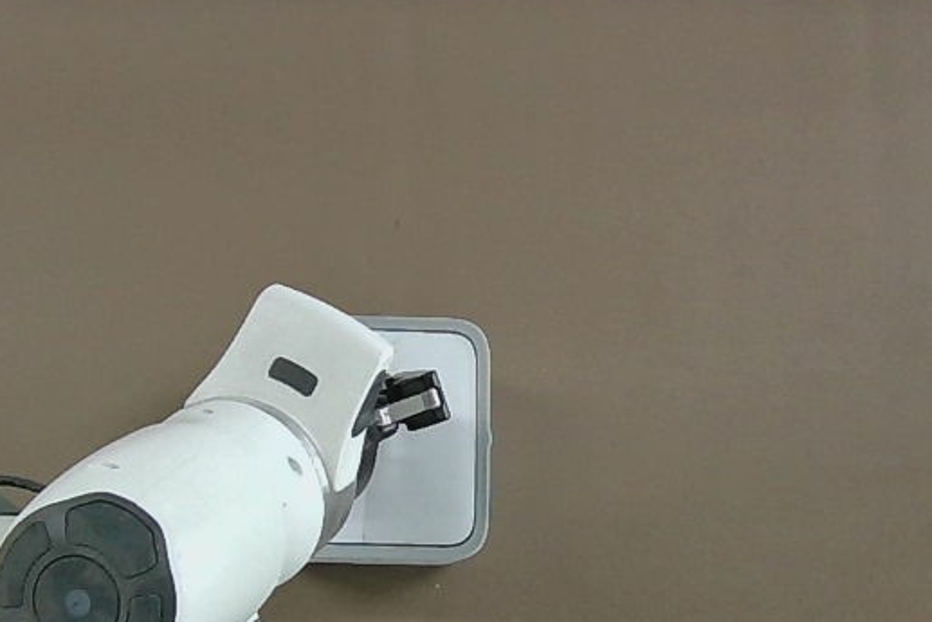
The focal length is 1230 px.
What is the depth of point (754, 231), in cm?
90.4
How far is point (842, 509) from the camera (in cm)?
88.3
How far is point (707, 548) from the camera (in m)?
0.874
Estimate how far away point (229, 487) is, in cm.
46.4
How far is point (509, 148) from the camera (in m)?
0.917
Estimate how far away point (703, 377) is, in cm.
89.2
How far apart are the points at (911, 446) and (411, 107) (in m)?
0.440
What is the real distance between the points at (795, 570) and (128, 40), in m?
0.624
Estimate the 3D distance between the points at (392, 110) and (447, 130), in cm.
4.5
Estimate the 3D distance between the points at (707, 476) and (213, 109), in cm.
45.3
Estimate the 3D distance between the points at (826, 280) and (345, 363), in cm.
49.8
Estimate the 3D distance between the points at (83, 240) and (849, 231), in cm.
55.7
